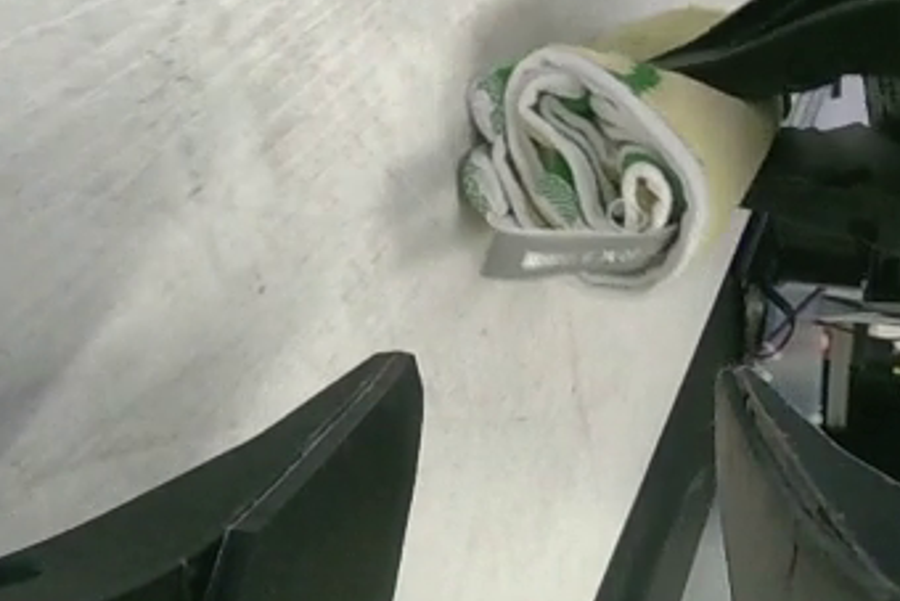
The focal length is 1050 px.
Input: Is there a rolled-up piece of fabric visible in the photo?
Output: Yes, a rolled-up piece of fabric is visible.
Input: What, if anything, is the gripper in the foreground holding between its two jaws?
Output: Nothing; its jaws are empty.
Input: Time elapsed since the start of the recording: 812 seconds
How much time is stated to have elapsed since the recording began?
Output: 812 seconds
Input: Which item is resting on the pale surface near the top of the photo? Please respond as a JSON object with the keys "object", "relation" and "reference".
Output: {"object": "rolled cloth", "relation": "on", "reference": "pale tabletop"}
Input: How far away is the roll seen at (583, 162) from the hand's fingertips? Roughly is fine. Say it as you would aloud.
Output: Four inches
